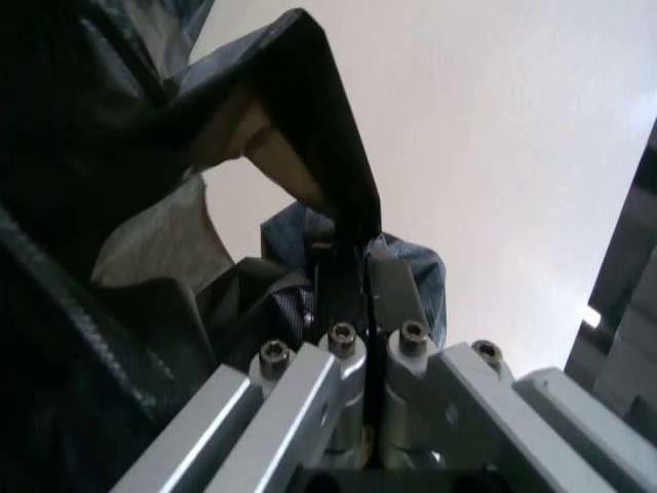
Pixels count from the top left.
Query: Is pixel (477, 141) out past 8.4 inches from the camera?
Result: yes
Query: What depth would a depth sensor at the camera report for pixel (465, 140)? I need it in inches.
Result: Looks like 18.2 inches.
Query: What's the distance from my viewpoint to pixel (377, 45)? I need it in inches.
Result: Roughly 19.2 inches from the viewpoint.
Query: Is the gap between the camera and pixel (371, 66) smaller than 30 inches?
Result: yes
